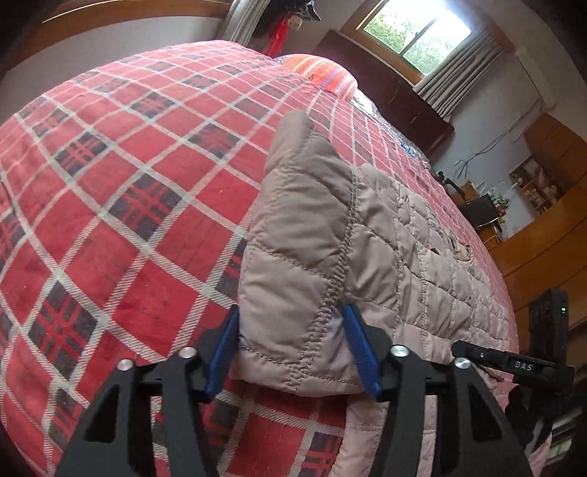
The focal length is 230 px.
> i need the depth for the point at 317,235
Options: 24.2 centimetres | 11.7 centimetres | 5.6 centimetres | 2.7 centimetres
11.7 centimetres
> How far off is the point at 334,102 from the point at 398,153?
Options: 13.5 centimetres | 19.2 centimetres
19.2 centimetres
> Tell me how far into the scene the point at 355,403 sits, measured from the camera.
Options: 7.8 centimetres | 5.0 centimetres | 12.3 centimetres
12.3 centimetres
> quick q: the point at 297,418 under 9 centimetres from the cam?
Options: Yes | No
No
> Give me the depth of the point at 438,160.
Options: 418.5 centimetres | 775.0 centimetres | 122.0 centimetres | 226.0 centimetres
226.0 centimetres
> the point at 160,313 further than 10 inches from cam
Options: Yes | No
No
